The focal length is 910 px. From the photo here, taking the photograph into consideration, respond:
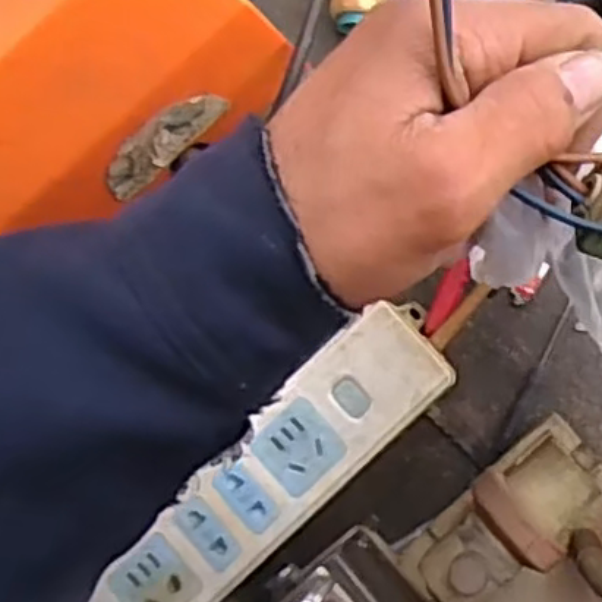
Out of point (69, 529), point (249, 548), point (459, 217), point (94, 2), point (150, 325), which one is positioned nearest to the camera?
point (459, 217)

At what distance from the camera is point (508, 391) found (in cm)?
42.4

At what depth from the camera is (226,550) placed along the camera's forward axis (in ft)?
1.38

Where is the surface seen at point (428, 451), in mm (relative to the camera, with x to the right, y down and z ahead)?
(61, 71, 433)

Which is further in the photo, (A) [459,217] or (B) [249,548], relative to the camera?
(B) [249,548]

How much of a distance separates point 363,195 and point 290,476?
0.22m

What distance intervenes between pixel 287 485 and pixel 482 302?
0.12 metres

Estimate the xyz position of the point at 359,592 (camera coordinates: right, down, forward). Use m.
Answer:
(0.021, 0.100, 0.322)

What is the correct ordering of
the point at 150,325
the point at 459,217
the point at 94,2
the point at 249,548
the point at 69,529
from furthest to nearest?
the point at 249,548, the point at 94,2, the point at 69,529, the point at 150,325, the point at 459,217

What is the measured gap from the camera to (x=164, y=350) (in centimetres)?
23.8

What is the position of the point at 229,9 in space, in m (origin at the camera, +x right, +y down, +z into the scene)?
(-0.025, -0.107, 0.341)

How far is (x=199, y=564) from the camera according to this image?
0.42 meters

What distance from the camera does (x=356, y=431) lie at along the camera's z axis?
0.41m

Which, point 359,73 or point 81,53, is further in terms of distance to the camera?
point 81,53

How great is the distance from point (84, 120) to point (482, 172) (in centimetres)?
17.9

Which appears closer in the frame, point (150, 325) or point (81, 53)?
point (150, 325)

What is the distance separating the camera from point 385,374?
1.341ft

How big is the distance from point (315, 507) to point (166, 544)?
0.07 metres

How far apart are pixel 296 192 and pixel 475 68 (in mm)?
57

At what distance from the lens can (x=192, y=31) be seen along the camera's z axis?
13.40 inches

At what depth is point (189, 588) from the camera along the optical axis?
1.379 feet

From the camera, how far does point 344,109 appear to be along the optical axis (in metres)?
0.23

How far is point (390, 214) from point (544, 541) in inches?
5.44
